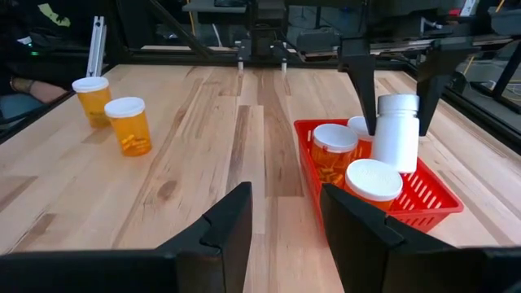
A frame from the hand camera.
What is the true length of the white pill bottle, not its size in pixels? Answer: I'd put the white pill bottle at 6.4 centimetres.
